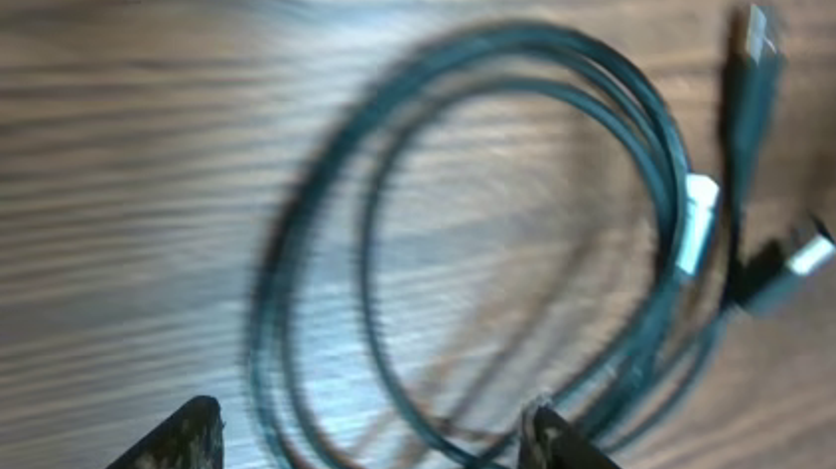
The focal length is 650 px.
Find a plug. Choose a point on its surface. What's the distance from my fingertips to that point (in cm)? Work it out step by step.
Where the fingertips would meet: at (372, 435), depth ≈ 9.5 cm
Plug: at (789, 257), depth ≈ 20.3 cm
Ahead = object depth − fingertip depth = 20.3 − 9.5 = 10.8 cm
Right of the fingertips ≈ 13.1 cm
Down from the fingertips ≈ -1.8 cm
Straight-line distance = √(ahead² + right² + down²) = √(10.8² + 13.1² + (-1.8)²) = 17.1 cm
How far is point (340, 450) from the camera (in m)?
0.191
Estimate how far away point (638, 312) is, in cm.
20.1
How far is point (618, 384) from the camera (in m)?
0.208
